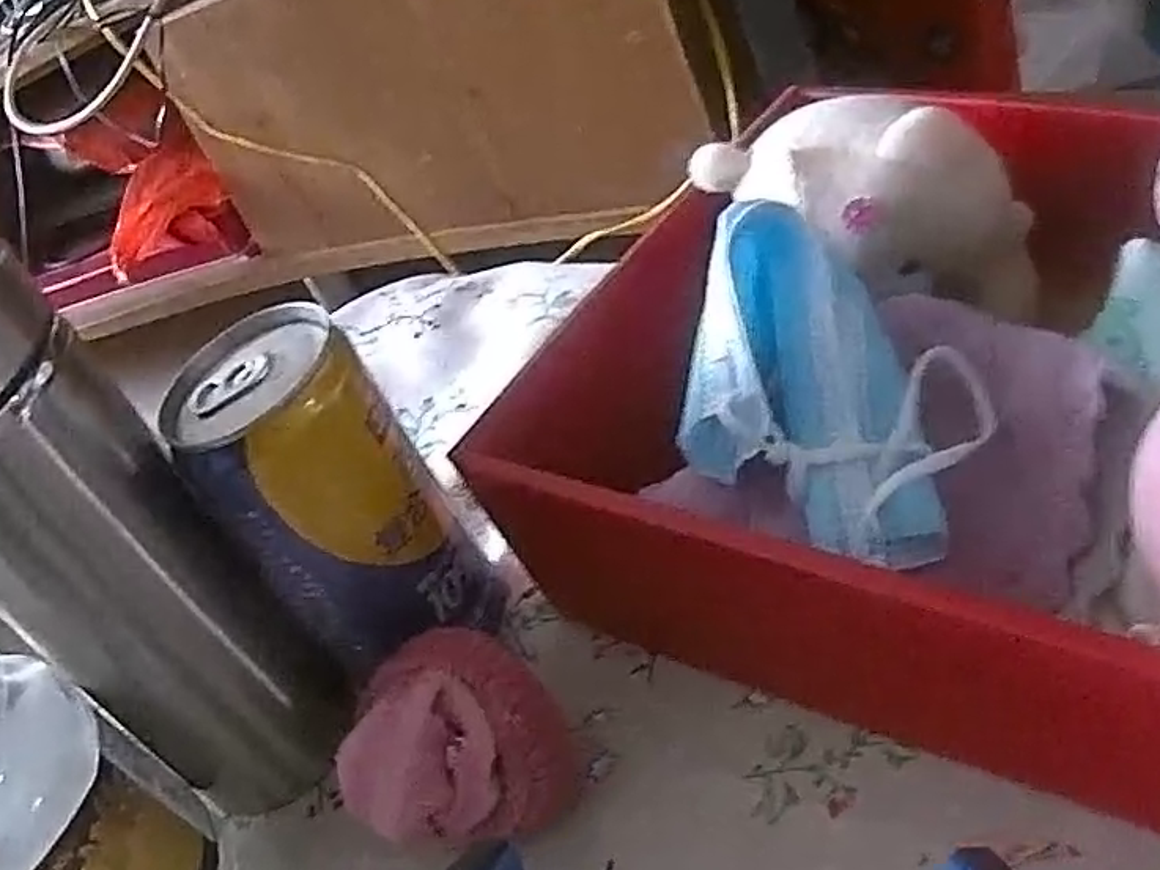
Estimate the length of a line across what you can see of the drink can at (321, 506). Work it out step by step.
Real size: about 5.3 cm
Endpoints: (242, 555), (414, 449)
Apparent size = sqrt((414 - 242)^2 + (555 - 449)^2) = 202 px
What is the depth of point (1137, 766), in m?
0.23
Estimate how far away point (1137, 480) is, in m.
0.23
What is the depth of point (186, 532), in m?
0.28
